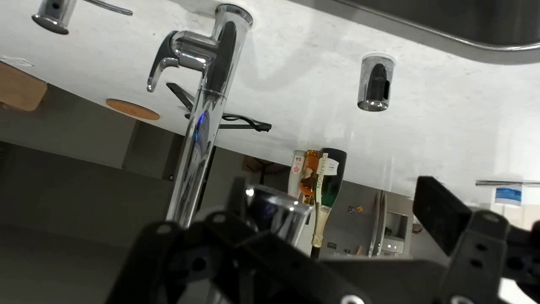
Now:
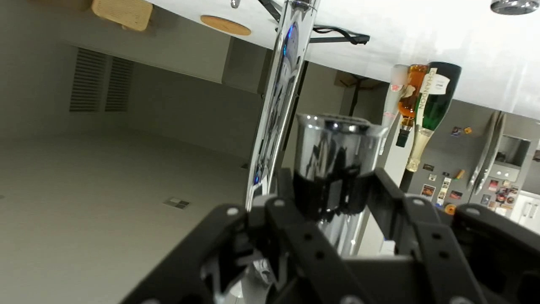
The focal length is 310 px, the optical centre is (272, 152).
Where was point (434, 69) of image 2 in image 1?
[326, 154]
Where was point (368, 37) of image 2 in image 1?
[270, 125]
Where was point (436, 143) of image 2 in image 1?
[335, 222]
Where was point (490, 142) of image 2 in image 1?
[378, 218]
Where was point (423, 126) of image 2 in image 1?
[322, 203]
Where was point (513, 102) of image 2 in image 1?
[390, 182]
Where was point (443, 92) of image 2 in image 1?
[334, 173]
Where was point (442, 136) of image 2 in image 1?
[340, 215]
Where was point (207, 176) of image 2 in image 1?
[97, 276]
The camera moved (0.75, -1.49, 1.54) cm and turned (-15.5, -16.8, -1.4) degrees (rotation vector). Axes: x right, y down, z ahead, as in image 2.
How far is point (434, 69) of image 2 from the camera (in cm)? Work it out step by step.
Same point in image 1: (326, 154)
Lens distortion: small
With the camera's turn undone = (326, 154) rotated by (15.5, 16.8, 1.4) degrees = (434, 66)
Disparity in y = 66 - 69 = -3 px, too small to triangulate
Depth by eye ~ 90.5 cm
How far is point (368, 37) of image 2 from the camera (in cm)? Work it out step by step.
Same point in image 1: (270, 125)
Lens distortion: small
With the camera's turn undone = (270, 125) rotated by (15.5, 16.8, 1.4) degrees = (369, 33)
Disparity in y = 33 - 37 = -4 px, too small to triangulate
Depth by eye ~ 82.8 cm
